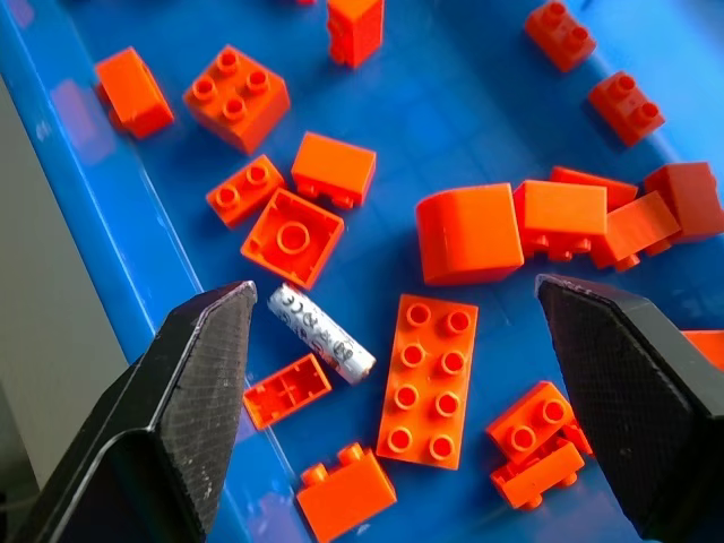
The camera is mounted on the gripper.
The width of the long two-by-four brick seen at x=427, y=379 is 3.0 cm.
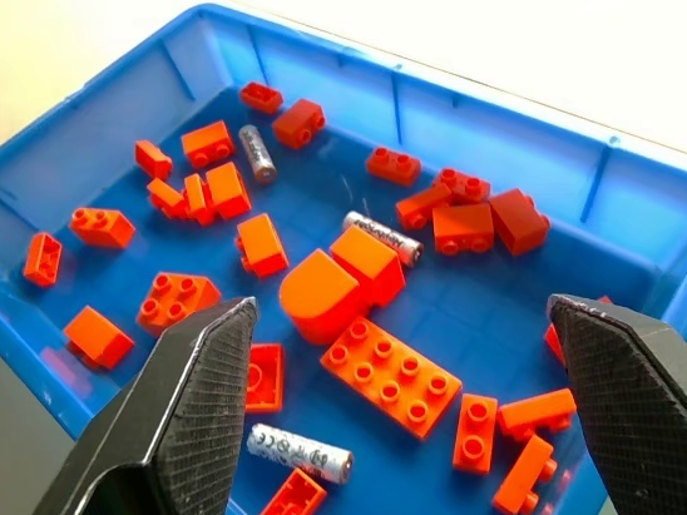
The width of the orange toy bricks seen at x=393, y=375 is 3.0 cm.
